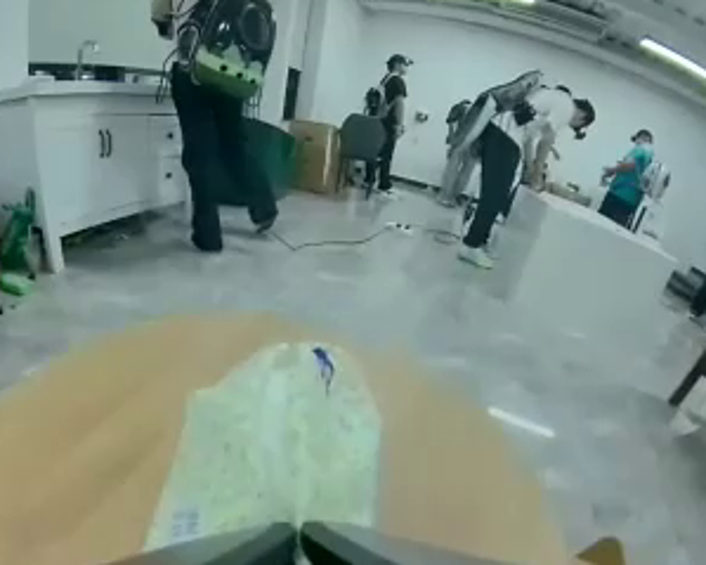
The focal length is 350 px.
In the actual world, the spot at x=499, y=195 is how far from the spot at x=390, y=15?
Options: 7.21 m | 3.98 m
3.98 m
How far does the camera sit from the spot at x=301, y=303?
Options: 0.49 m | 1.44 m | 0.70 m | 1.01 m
1.44 m
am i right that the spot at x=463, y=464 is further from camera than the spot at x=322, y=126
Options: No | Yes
No
